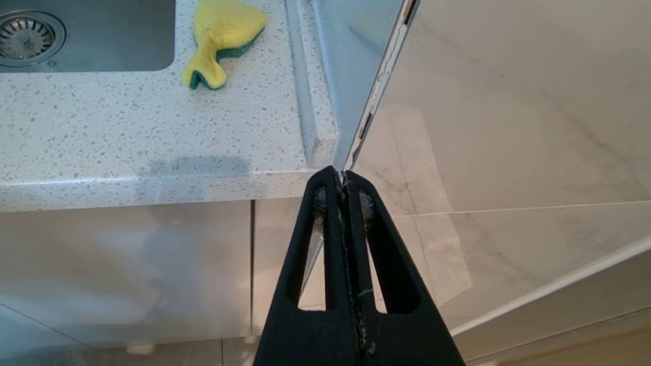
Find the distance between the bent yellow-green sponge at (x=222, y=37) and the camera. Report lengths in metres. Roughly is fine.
0.33 m.
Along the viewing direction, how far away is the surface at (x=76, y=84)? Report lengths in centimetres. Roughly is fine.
31 cm.
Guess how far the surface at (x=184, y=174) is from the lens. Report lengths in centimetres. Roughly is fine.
29 cm.
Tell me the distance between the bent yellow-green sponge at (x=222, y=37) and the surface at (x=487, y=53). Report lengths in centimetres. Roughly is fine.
22 cm.
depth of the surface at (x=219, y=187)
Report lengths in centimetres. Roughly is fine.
30 cm.
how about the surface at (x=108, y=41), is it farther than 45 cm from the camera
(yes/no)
Yes.
